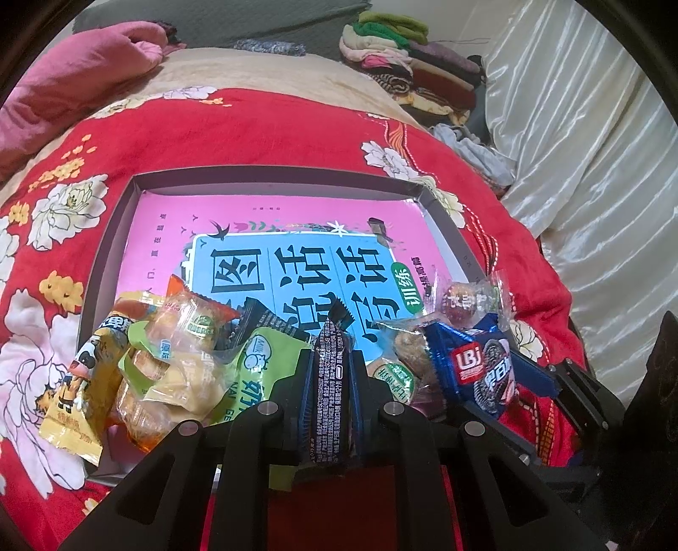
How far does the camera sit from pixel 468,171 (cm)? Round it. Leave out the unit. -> 44
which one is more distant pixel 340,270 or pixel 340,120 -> pixel 340,120
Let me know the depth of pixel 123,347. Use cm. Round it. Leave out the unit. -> 10
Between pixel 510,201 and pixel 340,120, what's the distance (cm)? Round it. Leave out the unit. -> 120
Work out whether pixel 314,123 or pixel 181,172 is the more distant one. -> pixel 314,123
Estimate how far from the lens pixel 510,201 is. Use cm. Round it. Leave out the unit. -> 112
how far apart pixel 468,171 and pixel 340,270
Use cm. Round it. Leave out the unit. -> 42
